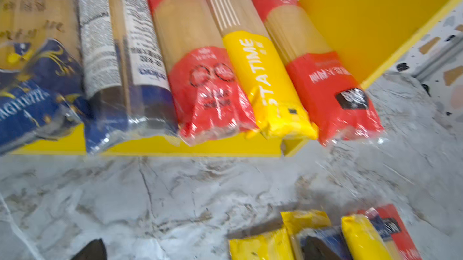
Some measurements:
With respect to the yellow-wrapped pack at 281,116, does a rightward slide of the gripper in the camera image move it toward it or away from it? Toward it
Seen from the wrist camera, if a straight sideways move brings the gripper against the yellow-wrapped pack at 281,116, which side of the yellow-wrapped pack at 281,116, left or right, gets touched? Left
